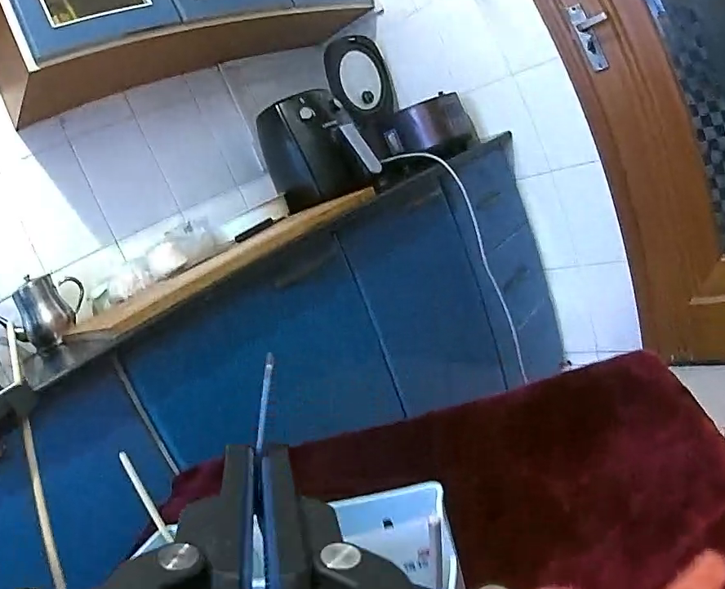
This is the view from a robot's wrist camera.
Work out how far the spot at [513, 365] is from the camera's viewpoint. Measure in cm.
135.2 cm

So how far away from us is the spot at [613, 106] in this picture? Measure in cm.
114.8 cm

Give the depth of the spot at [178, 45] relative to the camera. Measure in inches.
41.5 in

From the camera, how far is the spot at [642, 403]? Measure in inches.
15.4 in

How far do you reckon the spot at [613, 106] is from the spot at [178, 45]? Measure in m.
1.115 m

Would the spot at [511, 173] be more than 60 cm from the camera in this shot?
Yes

